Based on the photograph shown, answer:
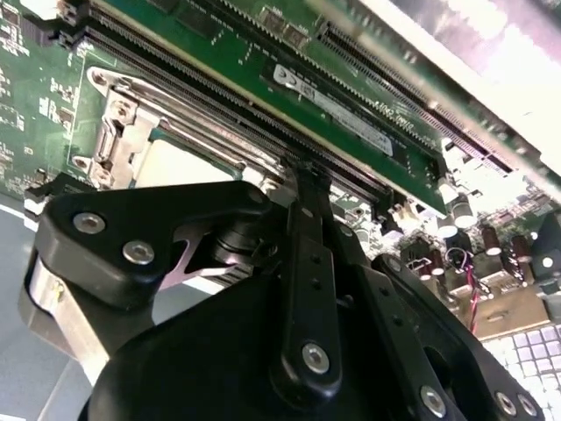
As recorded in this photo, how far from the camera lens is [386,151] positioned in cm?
11.6

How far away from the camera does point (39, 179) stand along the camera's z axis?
18.7 cm

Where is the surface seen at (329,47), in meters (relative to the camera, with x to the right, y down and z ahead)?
(0.015, -0.048, 0.103)

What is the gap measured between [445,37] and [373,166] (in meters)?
0.07

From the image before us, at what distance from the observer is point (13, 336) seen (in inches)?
6.90

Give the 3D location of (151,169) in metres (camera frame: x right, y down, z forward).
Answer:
(-0.058, -0.018, 0.157)

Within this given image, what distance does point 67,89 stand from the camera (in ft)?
0.46

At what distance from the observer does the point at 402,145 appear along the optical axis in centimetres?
12.6

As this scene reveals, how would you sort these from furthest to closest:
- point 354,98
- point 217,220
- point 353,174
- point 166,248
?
point 353,174, point 354,98, point 217,220, point 166,248

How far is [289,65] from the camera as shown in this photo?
0.11 metres

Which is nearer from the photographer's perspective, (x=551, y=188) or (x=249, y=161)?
(x=551, y=188)

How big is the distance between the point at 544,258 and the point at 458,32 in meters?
0.17

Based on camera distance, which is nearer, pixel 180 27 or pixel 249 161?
pixel 180 27

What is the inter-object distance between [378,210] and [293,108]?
0.07 m

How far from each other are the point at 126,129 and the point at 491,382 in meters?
0.15

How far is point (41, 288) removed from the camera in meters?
0.07

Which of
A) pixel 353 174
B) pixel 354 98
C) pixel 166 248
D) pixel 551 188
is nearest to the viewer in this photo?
pixel 551 188

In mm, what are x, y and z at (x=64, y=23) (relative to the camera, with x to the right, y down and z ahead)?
(-67, -58, 108)

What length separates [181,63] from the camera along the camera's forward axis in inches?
4.74

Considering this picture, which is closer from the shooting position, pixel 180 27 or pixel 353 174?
pixel 180 27

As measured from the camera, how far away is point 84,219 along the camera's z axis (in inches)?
2.87

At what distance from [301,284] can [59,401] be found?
0.17 metres

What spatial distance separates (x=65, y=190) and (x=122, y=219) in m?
0.13
